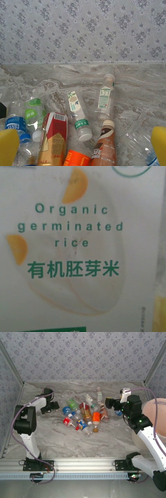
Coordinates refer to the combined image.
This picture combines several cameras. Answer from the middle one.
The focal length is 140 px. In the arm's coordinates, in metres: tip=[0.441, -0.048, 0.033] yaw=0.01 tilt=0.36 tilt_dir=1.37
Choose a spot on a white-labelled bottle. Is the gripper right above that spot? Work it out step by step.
White-labelled bottle: pixel (70, 249)
Where the gripper would land: (69, 293)
Error right in the image ≈ 0.001 m
Error up in the image ≈ 0.035 m
Image right, in the arm's axes = (cos(yaw), sin(yaw)) = (cos(0.01), sin(0.01)) = (1.000, 0.010)
Image up, in the arm's axes = (-sin(yaw), cos(yaw)) = (-0.010, 1.000)
Move = error right · image right + error up · image up = 0.001 · (1.000, 0.010) + 0.035 · (-0.010, 1.000) = (0.001, 0.035) m
New position = tip + move = (0.441, -0.048) + (0.001, 0.035) = (0.442, -0.013) m
Length of the move = √(0.001² + 0.035²) = 0.035 m
Lined up (within 0.02 m)? 0.035 ≥ 0.02, so no
